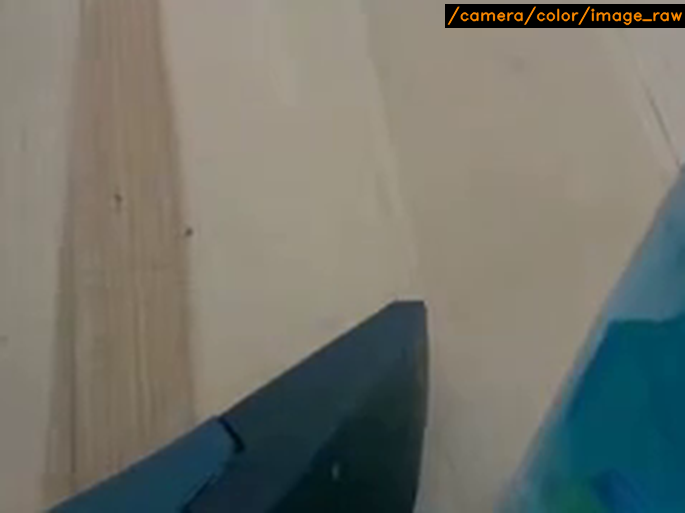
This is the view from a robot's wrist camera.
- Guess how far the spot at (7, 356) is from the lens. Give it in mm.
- 115 mm
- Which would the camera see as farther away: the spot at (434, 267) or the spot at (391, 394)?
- The spot at (434, 267)
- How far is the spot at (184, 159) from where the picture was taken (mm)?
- 134 mm
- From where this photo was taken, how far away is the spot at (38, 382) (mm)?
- 113 mm
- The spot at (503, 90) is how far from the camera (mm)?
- 151 mm
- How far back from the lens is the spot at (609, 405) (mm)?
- 76 mm
